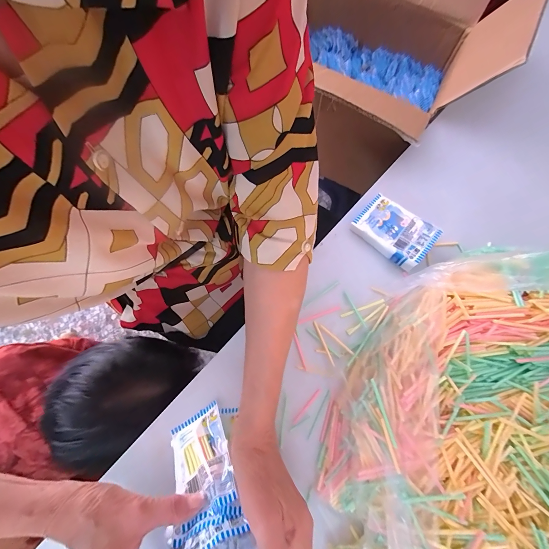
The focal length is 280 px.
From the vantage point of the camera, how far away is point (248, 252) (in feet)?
0.908

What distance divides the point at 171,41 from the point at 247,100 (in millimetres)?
54

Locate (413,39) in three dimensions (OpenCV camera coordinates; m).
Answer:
(0.332, -0.563, 0.667)

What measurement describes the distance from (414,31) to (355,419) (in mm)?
848

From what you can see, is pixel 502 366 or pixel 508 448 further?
pixel 502 366

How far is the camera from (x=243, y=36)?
164 mm

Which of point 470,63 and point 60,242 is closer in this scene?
point 60,242

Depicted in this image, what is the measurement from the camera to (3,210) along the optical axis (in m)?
0.168

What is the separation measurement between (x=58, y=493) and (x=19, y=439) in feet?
0.816

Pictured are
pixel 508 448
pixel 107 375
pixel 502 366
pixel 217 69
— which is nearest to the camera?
pixel 217 69

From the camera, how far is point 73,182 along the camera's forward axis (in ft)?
0.627

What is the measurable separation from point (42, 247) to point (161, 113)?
0.397ft

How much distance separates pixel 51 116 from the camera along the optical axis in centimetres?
16.0

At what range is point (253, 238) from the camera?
0.267m

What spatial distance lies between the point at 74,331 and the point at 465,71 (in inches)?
52.48

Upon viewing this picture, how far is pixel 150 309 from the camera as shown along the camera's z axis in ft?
1.326

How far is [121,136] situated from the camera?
197 millimetres

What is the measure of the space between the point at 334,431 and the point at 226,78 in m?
0.349

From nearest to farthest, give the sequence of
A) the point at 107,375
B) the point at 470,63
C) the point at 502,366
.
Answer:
the point at 502,366, the point at 107,375, the point at 470,63

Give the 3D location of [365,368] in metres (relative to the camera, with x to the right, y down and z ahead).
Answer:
(0.105, 0.109, 0.325)

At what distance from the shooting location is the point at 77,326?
103.9cm

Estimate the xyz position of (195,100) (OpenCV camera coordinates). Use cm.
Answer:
(-5.2, -11.5, 18.4)

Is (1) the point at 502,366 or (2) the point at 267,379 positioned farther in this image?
(1) the point at 502,366
